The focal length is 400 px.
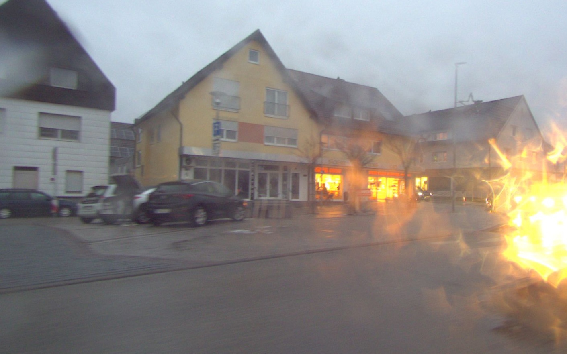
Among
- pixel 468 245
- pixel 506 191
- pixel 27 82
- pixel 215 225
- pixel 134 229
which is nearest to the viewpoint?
pixel 468 245

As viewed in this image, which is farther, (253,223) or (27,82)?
(27,82)

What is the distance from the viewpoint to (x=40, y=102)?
23.7 metres

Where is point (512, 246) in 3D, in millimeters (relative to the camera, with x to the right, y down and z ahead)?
(5163, 1514, 8724)

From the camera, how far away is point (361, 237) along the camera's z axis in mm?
9639

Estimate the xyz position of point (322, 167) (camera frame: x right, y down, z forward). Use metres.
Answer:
(3.06, -0.67, 30.61)

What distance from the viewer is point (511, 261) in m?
7.26

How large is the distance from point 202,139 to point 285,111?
23.7 ft

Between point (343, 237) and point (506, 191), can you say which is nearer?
point (343, 237)

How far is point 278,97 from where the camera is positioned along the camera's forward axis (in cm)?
3131

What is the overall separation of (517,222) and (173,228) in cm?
1261

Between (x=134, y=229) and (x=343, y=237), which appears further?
(x=134, y=229)

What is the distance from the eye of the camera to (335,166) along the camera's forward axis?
33.6m

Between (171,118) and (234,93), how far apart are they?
4.72 m

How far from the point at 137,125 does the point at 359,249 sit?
32.5m

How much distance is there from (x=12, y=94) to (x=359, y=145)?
19608mm

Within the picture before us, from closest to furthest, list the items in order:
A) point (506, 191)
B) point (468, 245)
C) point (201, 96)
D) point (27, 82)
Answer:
point (468, 245)
point (27, 82)
point (201, 96)
point (506, 191)

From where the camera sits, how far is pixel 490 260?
7.40m

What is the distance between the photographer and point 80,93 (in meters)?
24.7

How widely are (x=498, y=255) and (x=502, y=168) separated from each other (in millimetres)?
43439

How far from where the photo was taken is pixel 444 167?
165 feet

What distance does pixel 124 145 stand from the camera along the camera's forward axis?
51.9 metres

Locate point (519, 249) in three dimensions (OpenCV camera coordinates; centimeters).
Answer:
(515, 153, 844)
